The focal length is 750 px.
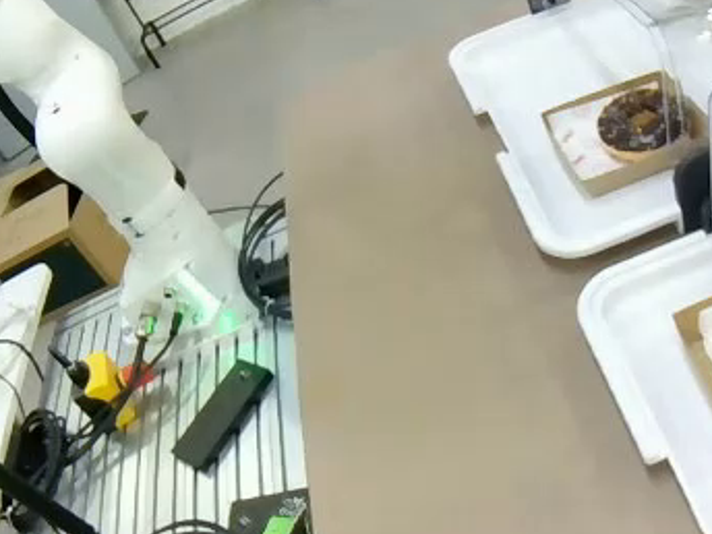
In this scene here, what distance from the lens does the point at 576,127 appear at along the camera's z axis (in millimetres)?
751

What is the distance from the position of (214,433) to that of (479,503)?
45.5 cm

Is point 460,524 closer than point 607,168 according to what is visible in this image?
Yes

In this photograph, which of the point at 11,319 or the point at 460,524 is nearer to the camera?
the point at 460,524

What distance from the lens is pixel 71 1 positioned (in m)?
3.733

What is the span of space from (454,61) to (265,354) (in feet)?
1.460

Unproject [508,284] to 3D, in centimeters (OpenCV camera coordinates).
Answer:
(13.6, 1.5, 66.3)

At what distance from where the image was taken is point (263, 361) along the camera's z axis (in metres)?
0.958

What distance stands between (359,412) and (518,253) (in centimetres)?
20.8

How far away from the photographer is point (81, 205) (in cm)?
252.0

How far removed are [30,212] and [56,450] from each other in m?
1.950

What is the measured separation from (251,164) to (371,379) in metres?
2.152

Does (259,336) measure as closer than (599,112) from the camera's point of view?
No

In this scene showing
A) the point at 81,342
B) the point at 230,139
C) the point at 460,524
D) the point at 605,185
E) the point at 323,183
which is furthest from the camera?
the point at 230,139

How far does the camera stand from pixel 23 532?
3.112 ft

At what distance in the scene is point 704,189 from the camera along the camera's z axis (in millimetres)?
581

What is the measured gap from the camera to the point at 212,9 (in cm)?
414.6

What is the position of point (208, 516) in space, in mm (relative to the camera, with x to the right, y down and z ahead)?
(-176, 280, 821)

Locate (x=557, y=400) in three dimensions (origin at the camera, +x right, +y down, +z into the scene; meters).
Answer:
(0.154, 0.103, 0.556)

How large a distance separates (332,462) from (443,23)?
2.581m

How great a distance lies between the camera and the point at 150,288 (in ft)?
3.324

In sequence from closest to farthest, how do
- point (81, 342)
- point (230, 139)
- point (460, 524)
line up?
1. point (460, 524)
2. point (81, 342)
3. point (230, 139)

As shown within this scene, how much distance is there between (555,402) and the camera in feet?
1.823
